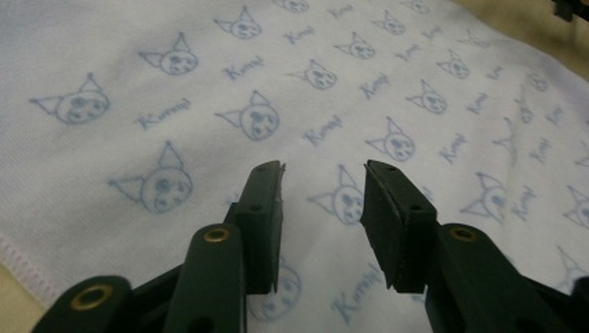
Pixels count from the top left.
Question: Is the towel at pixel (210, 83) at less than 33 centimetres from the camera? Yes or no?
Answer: Yes.

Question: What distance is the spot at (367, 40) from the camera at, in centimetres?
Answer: About 22.7 centimetres.

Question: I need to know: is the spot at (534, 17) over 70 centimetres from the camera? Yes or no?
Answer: No.

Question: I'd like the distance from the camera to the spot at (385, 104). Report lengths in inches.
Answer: It's roughly 7.6 inches from the lens.

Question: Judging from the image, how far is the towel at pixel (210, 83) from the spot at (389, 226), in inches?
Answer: Roughly 5.1 inches.

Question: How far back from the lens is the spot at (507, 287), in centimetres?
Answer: Maybe 5.2 centimetres.

